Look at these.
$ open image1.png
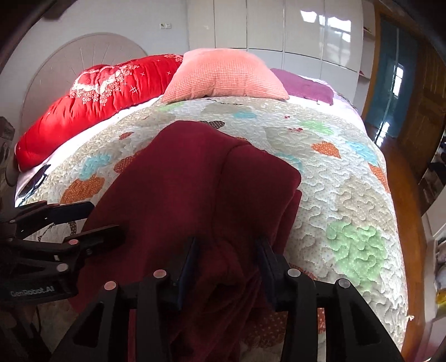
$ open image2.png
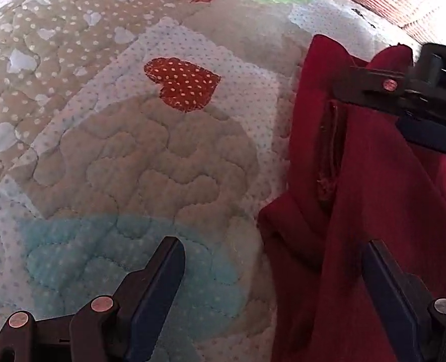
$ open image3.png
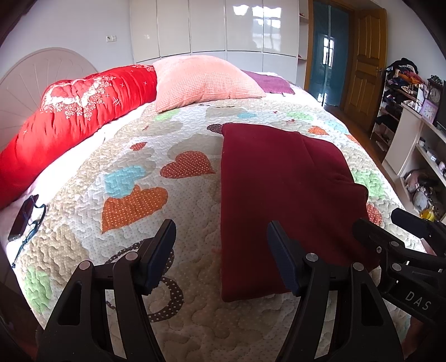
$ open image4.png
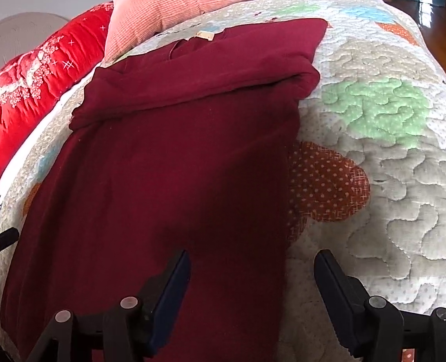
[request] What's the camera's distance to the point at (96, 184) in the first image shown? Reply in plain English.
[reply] Its depth is about 25 cm.
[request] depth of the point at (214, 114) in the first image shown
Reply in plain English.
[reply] 40 cm from the camera.
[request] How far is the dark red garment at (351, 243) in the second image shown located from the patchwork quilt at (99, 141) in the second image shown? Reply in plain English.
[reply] Close to 12 cm.
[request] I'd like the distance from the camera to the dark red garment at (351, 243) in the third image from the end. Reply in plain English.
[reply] Roughly 12 cm from the viewpoint.
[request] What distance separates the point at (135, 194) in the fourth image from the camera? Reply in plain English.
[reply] 19 cm, roughly.
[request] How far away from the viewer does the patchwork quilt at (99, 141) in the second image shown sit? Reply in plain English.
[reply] I'd say 14 cm.
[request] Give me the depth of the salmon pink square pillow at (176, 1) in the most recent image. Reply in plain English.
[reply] Looks like 47 cm.
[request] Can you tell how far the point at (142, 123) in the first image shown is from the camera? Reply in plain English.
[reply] That's 41 cm.
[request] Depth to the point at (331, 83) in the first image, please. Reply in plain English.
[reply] Looks like 128 cm.
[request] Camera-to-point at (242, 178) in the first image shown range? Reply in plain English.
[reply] Approximately 15 cm.
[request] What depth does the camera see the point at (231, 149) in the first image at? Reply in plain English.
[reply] 17 cm, roughly.
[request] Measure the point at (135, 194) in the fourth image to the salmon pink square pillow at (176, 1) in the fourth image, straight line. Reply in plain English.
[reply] My estimate is 53 cm.
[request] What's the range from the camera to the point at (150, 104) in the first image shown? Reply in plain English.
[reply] That's 58 cm.
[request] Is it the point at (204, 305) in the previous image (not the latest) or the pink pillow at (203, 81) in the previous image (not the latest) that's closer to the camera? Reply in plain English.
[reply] Pretty sure it's the point at (204, 305) in the previous image (not the latest).
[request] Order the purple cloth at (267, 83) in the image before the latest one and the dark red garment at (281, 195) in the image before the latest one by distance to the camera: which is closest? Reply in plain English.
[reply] The dark red garment is closer to the camera.
